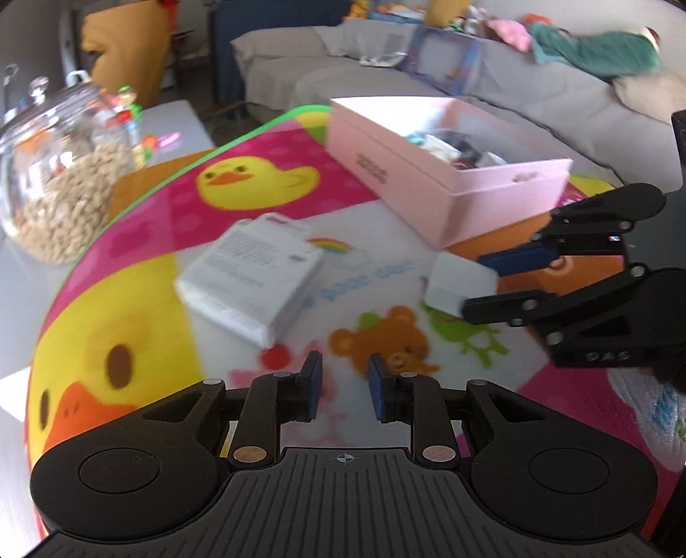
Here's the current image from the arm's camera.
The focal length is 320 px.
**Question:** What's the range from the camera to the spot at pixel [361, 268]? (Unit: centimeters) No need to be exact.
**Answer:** The depth is 22 centimeters.

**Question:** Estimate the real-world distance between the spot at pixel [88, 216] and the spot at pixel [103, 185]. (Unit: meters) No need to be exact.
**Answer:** 0.05 meters

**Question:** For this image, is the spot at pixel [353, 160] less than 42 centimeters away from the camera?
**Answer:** yes

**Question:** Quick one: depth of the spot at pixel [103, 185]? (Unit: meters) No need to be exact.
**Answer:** About 0.36 meters.

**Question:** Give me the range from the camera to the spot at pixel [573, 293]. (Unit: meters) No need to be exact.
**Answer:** Its depth is about 0.12 meters.

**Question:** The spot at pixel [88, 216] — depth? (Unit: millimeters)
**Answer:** The depth is 346 millimeters.

